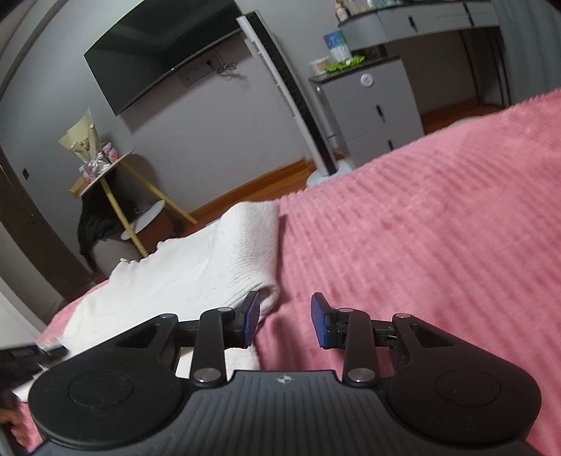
the depth at the point at (300,139)? Use a full sentence.
Answer:
Seen from the camera, the point at (300,139) lies at a depth of 60.7 inches.
Estimate how far from the lens the point at (362,31) is. Tell me briefly.
Answer:
The camera depth at the point at (362,31) is 33.3 inches.
depth of the point at (479,81) relative to the point at (489,201), how much more
Use a full sentence.
Answer:
The additional distance from the camera to the point at (479,81), beyond the point at (489,201), is 38.6 inches.
From where the camera stands, is the point at (259,325) or the point at (308,161) closer? Use a full sentence.
Answer:
Comparing the point at (259,325) and the point at (308,161), the smaller distance from the camera belongs to the point at (259,325).
